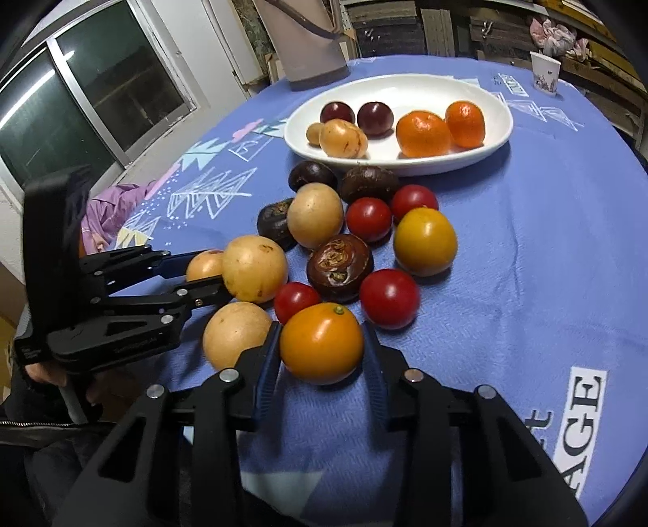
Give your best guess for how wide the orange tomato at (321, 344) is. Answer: About 0.037 meters.
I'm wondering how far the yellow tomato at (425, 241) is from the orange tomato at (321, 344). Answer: Estimated: 0.073 meters.
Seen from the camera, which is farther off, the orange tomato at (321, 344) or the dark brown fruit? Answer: It's the dark brown fruit.
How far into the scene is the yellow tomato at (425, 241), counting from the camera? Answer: 0.119 meters, roughly.
